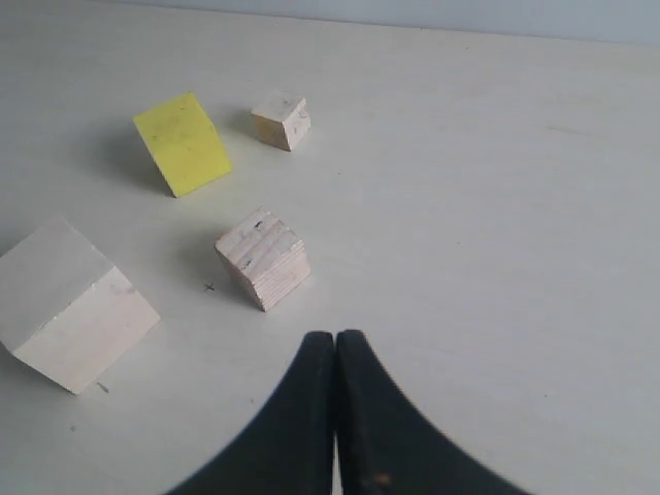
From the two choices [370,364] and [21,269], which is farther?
[21,269]

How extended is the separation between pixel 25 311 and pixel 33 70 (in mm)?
443

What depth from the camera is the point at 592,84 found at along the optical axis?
19.87 inches

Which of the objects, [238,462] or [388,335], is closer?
[238,462]

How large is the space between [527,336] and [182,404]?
251mm

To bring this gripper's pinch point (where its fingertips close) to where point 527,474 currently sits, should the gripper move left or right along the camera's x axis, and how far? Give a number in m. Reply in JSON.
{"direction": "right", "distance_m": 0.119}

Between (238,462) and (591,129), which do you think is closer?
(238,462)

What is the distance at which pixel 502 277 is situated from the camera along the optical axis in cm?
39.2

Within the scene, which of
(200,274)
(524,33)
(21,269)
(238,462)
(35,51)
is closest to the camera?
(238,462)

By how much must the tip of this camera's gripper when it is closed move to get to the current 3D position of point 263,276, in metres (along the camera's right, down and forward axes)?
(-0.049, 0.001, 0.248)

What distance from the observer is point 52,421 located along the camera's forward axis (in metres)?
0.374

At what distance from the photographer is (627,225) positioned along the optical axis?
0.405 m

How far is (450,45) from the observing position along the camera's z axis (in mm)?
571

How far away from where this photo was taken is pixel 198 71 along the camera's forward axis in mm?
605

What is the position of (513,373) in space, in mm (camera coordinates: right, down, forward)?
(126, 99, 348)

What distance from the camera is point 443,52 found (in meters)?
0.565

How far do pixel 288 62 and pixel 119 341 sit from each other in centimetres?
36.3

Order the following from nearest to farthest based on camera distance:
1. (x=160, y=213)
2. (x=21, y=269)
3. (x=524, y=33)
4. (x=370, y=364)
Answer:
1. (x=370, y=364)
2. (x=21, y=269)
3. (x=160, y=213)
4. (x=524, y=33)

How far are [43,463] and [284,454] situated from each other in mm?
370

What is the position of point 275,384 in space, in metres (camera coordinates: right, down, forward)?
(-0.038, 0.112, 0.367)

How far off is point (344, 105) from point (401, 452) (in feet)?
1.610

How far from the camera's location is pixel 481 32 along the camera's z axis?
57.6cm

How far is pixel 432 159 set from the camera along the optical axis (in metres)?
0.474

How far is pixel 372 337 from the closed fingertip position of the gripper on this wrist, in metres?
0.264

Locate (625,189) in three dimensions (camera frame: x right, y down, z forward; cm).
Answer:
(24.6, -3.2, 42.6)

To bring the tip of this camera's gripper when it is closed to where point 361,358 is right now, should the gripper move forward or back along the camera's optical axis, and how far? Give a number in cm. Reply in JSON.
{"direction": "back", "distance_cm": 2.0}
